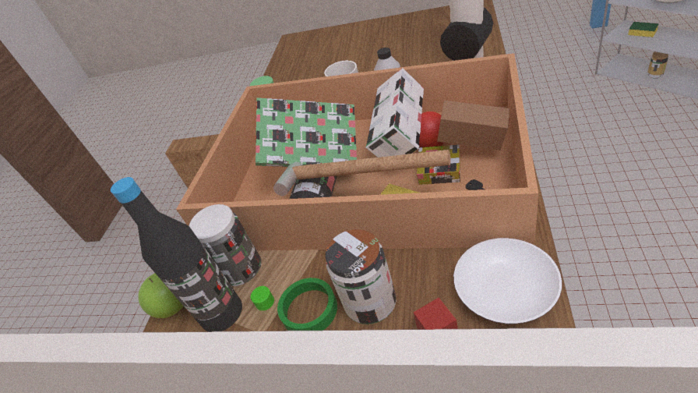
**closer one? the book at (304, 132) / the jar at (227, 243)
Reply in plain English.**
Weighing the book at (304, 132) against the jar at (227, 243) for camera distance, the nearer is the jar.

**closer one? the cylinder at (262, 298) / the surface at (513, 161)
Reply in plain English.**
Weighing the cylinder at (262, 298) against the surface at (513, 161) for camera distance, the nearer is the cylinder at (262, 298).

**closer one? the surface at (444, 97) / the surface at (504, 181)
Reply in plain English.**
Weighing the surface at (444, 97) against the surface at (504, 181) for camera distance, the nearer is the surface at (504, 181).

**closer one? the surface at (638, 300) / the surface at (622, 185)
Reply in plain English.**
Weighing the surface at (638, 300) against the surface at (622, 185) for camera distance, the nearer is the surface at (638, 300).

**closer one? the surface at (410, 351) / the surface at (224, 253)
Reply in plain English.**
Weighing the surface at (410, 351) against the surface at (224, 253) for camera distance, the nearer is the surface at (410, 351).

